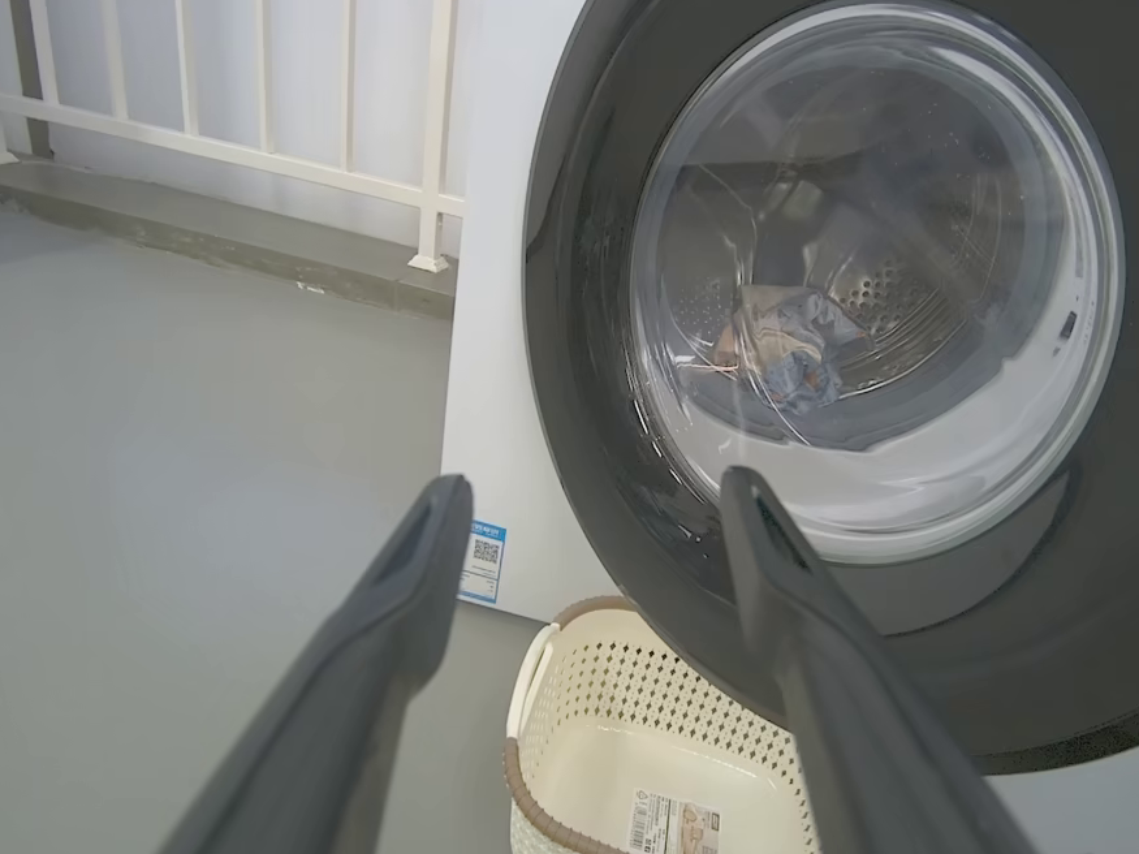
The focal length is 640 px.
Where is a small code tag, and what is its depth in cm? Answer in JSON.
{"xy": [671, 823], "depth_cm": 51.5}
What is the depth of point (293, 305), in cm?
120.7
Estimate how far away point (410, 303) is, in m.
1.242
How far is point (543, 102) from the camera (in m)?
0.438
